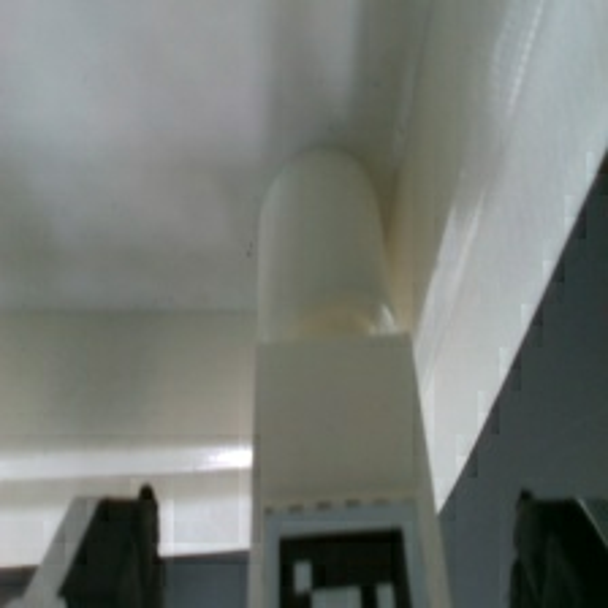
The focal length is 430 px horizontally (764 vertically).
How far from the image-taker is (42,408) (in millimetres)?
112

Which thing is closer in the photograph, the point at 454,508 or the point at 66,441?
the point at 66,441

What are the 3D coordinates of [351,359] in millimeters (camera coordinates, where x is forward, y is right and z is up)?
(84, 8, -7)

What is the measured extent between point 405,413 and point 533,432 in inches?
5.23

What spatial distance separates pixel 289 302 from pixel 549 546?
5.6 cm

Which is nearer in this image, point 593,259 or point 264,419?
point 264,419

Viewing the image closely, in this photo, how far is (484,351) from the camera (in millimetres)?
106

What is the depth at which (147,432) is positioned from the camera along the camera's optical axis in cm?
11.4

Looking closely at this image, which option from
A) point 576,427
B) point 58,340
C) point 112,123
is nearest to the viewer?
point 112,123

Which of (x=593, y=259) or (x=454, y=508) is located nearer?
(x=593, y=259)

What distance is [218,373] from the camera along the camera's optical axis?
12.4 cm

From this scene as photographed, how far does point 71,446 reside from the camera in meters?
0.109

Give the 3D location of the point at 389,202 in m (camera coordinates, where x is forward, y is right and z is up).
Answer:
(0.116, 0.022, 0.015)

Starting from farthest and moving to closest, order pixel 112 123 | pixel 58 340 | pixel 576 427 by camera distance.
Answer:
pixel 576 427, pixel 58 340, pixel 112 123

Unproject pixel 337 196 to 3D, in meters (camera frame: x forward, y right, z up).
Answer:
(0.102, 0.007, 0.014)

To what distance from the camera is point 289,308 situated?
0.094m

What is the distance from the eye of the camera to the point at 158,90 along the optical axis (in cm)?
9.7

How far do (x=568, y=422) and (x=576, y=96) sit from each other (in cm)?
13.6

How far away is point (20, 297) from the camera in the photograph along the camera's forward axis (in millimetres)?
120

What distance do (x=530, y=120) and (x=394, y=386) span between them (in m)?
0.036

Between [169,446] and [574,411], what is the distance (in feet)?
0.535

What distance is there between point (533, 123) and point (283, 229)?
0.054 m

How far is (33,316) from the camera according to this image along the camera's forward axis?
0.122m
